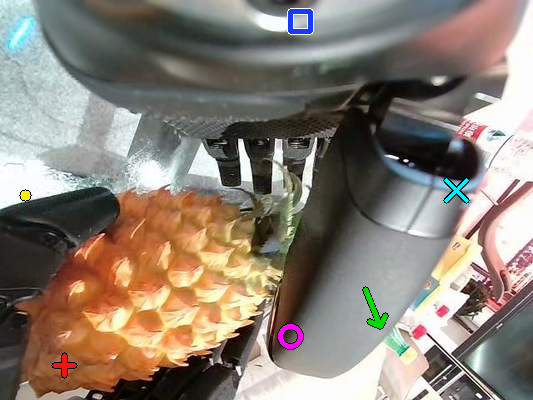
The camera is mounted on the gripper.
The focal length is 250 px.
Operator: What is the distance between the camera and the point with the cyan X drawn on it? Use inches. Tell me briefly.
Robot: Roughly 1.7 inches.
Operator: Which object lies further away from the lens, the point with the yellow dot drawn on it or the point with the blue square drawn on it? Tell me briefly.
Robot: It's the point with the yellow dot drawn on it.
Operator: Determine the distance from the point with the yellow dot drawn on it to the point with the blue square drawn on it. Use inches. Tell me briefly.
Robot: Somewhere around 10.3 inches.
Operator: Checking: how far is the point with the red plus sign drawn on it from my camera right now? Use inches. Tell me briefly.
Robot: Roughly 3.7 inches from the viewpoint.
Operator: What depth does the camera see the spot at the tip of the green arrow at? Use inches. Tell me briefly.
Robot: It's about 2.5 inches away.
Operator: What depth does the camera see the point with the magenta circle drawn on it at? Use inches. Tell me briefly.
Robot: Estimated at 2.9 inches.
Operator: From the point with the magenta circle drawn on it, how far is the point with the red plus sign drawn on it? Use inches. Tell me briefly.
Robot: 3.5 inches
